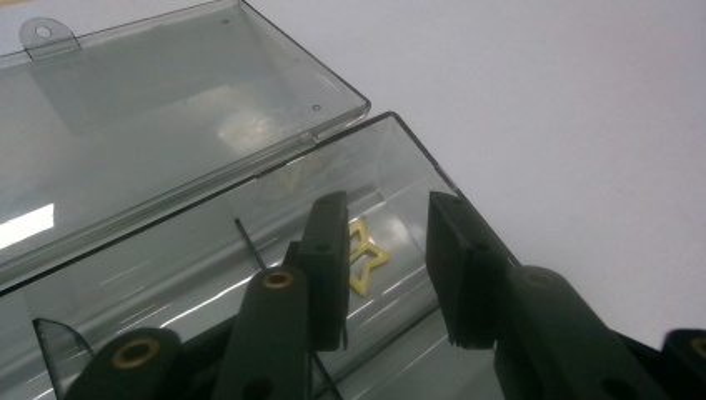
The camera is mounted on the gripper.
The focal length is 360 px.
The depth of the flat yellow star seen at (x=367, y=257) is 14 centimeters.
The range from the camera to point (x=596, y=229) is 17 centimeters.
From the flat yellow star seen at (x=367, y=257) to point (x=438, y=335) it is 4 centimeters.
